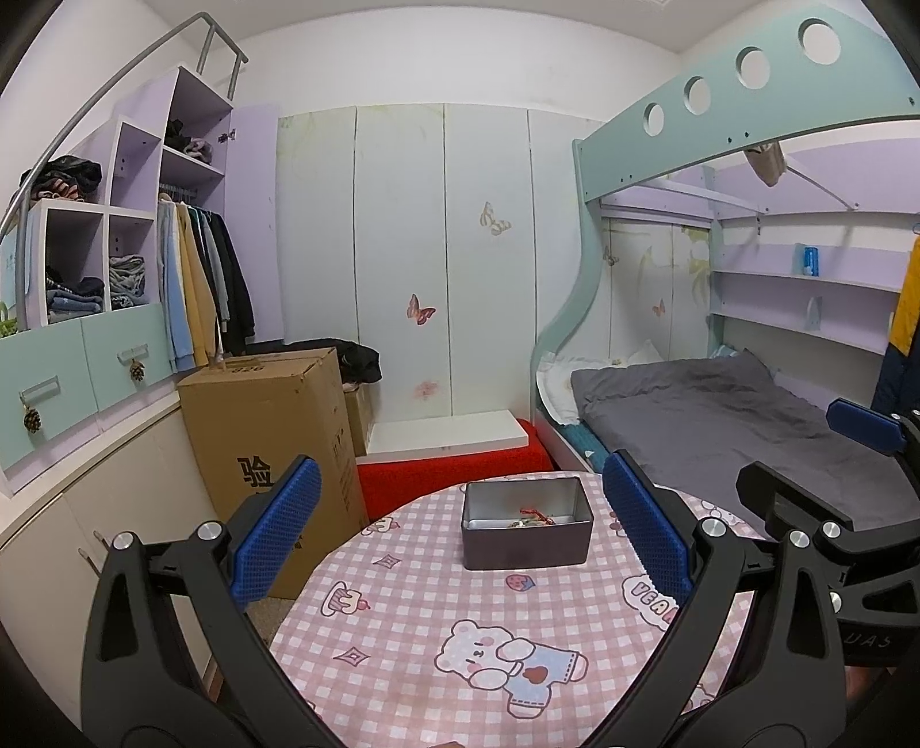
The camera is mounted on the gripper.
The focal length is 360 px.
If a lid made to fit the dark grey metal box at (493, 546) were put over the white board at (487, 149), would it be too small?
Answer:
yes
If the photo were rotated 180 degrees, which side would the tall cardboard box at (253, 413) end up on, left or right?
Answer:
right
